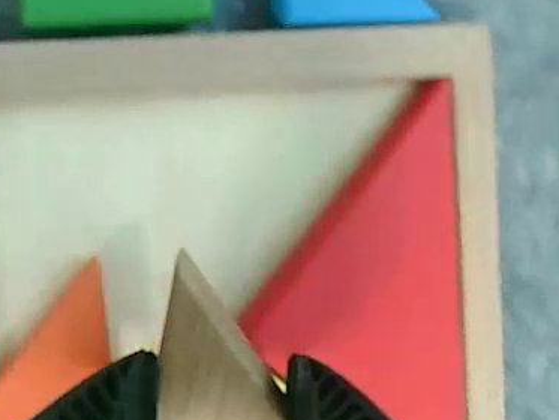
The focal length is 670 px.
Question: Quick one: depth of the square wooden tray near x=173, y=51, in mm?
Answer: 126 mm

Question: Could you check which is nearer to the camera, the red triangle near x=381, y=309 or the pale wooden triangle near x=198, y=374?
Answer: The pale wooden triangle

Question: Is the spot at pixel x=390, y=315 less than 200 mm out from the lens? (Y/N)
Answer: Y

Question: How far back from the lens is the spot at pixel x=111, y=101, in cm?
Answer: 12.9 cm

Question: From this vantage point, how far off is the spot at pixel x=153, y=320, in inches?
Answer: 5.2 in

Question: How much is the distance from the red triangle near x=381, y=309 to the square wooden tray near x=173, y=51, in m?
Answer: 0.067 m

